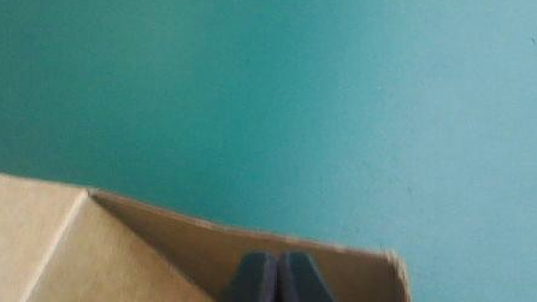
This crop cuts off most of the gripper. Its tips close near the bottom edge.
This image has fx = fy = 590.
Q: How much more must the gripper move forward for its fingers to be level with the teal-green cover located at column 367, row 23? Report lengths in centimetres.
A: The gripper's remaining advance to be level with the teal-green cover located at column 367, row 23 is 29.9 centimetres.
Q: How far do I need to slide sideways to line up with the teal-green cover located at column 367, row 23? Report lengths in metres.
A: Lining my fingers up with the teal-green cover located at column 367, row 23 takes a sideways move of 0.064 metres right.
